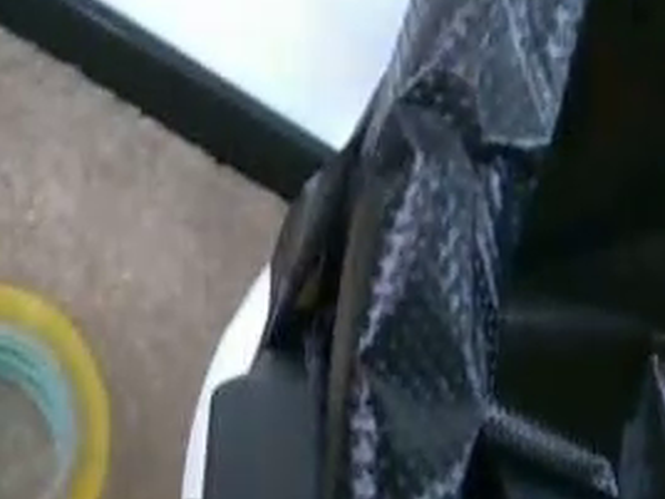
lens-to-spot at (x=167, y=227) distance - 53.5 centimetres
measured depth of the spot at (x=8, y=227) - 47.9 centimetres
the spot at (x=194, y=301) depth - 52.5 centimetres
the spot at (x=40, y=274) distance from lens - 47.8 centimetres
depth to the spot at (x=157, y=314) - 50.9 centimetres
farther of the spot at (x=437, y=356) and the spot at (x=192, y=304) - The spot at (x=192, y=304)
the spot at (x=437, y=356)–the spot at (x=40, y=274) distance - 42.8 centimetres
